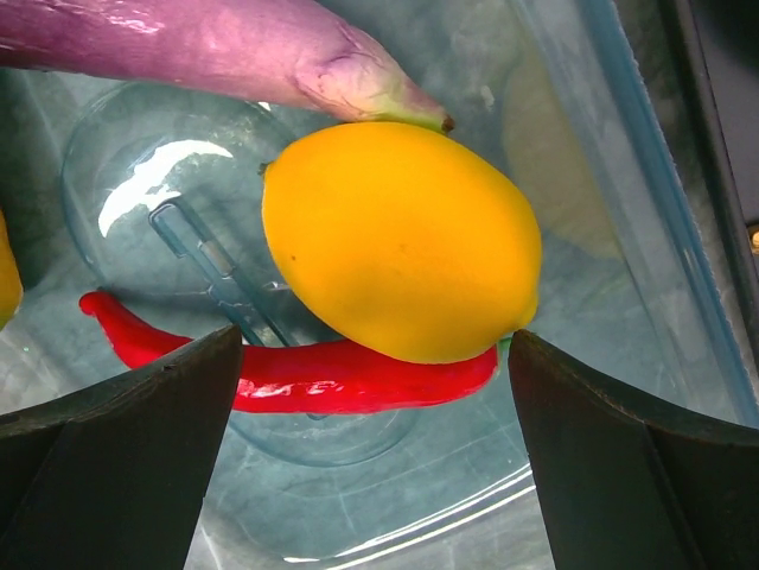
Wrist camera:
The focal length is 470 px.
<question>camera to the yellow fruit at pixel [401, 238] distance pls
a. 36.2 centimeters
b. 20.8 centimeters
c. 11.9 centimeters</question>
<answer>c</answer>
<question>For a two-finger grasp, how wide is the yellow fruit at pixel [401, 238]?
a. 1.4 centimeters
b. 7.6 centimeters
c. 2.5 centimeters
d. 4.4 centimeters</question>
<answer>b</answer>
